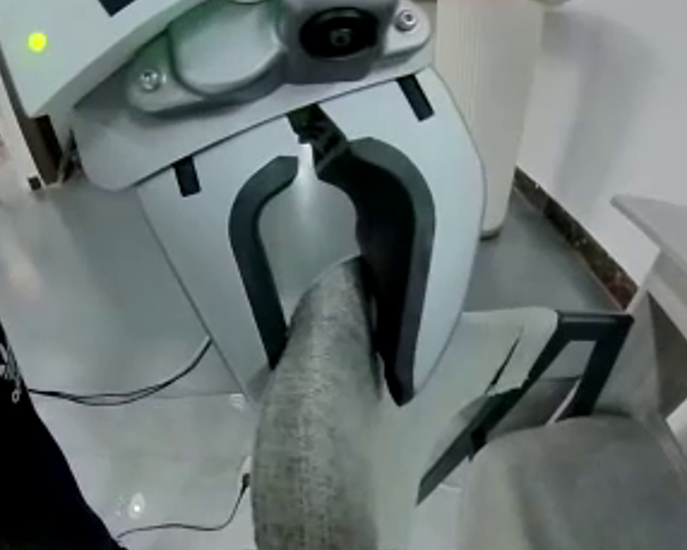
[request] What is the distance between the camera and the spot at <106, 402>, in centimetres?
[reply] 106.4
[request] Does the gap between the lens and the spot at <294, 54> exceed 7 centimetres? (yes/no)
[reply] yes
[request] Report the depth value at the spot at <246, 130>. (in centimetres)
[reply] 10.2
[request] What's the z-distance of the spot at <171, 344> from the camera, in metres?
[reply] 1.125
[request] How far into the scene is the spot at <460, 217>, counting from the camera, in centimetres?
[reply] 11.4
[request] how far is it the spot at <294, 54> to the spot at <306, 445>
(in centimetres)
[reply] 10.2
